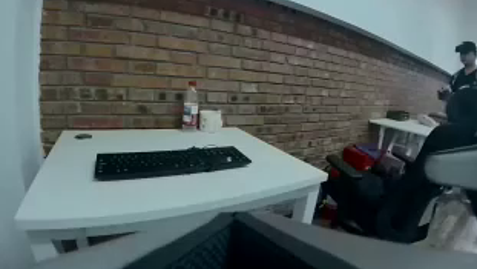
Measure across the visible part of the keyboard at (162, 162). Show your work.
True span ≈ 43.7 cm
Edges: (93, 167), (248, 157)
Span in pixels = √((248 − 93)² + (167 − 157)²) = 155 px
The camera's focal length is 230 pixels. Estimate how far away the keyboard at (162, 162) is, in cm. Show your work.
Depth = focal length × true span / span in pixels = 230 × 43.7 / 155 = 64.8 cm
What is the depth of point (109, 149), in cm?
70.4
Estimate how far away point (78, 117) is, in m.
0.844
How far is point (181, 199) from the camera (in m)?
0.484
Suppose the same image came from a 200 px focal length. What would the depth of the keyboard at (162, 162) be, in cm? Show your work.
Depth = focal length × true span / span in pixels = 200 × 43.7 / 155 = 56.4 cm
